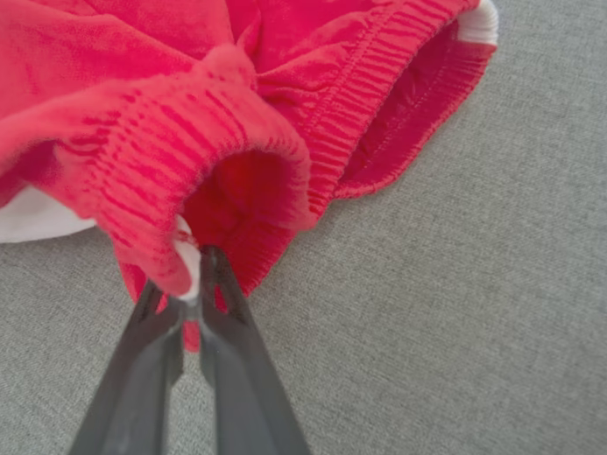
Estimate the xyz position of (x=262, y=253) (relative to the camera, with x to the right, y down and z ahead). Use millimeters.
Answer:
(-13, 8, 137)

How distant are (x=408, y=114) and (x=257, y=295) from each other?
3.17 inches

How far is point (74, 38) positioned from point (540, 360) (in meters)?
0.18

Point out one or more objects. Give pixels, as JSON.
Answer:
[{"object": "elastic waistband", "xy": [179, 267]}]

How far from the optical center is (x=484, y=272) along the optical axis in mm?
148

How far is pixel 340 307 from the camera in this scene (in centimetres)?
14.4

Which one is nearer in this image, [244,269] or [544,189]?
[244,269]

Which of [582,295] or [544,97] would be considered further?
[544,97]

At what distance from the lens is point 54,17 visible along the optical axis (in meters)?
0.15

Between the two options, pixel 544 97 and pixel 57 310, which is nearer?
pixel 57 310

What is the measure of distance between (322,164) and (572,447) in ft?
0.33

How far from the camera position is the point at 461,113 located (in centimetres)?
17.0

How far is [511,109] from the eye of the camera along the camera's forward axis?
0.558 ft

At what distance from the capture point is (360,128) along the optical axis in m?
0.13

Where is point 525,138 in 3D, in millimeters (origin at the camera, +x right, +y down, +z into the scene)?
(74, -31, 165)

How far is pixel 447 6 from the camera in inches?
5.04

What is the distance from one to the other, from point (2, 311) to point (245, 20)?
14.8 cm

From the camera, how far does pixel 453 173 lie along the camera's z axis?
0.16 meters
